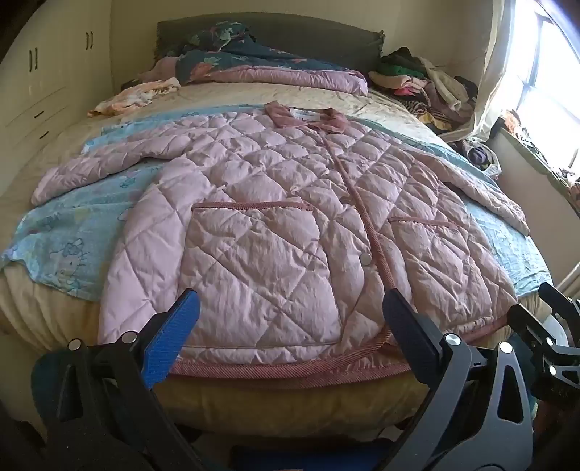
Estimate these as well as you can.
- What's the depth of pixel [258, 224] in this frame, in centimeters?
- 23.4 centimeters
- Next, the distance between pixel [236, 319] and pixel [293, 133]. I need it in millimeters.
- 419 millimeters
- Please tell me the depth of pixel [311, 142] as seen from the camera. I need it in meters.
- 0.447 meters
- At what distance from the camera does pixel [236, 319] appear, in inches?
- 6.7 inches
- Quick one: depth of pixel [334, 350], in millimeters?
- 169 millimeters
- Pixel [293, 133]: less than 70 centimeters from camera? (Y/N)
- Y
